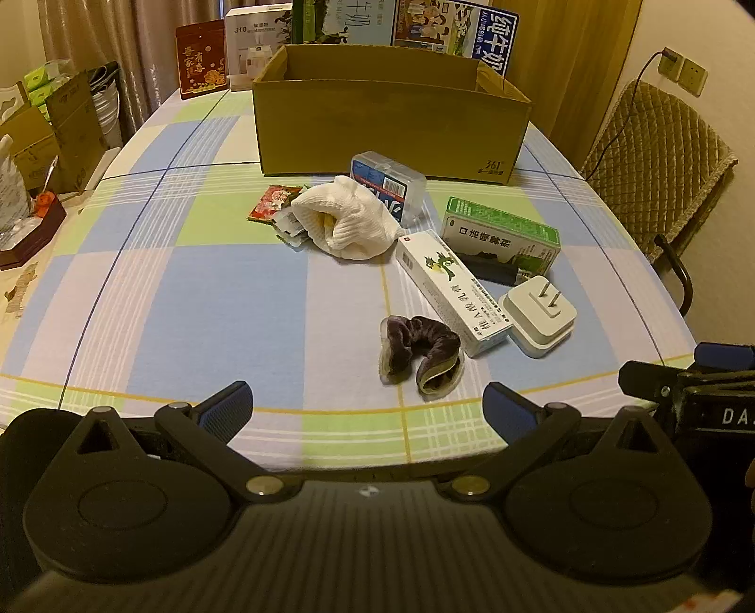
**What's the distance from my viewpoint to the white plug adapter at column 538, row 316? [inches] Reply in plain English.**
The distance from the camera to the white plug adapter at column 538, row 316 is 10.8 in.

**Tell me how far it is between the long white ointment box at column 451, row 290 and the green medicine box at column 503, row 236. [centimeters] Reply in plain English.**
Going straight from the long white ointment box at column 451, row 290 to the green medicine box at column 503, row 236 covers 7.8 cm.

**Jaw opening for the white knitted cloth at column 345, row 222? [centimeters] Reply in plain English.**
To fit around the white knitted cloth at column 345, row 222, the fingers should spread 7.9 cm.

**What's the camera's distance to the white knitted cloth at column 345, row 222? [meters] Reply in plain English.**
Looking through the camera, the white knitted cloth at column 345, row 222 is about 0.305 m away.

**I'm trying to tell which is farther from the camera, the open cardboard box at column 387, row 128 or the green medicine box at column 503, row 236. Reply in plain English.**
Of the pair the open cardboard box at column 387, row 128 and the green medicine box at column 503, row 236, the one farther out is the open cardboard box.

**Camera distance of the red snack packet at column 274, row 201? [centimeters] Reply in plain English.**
From the lens, the red snack packet at column 274, row 201 is about 37.4 cm away.

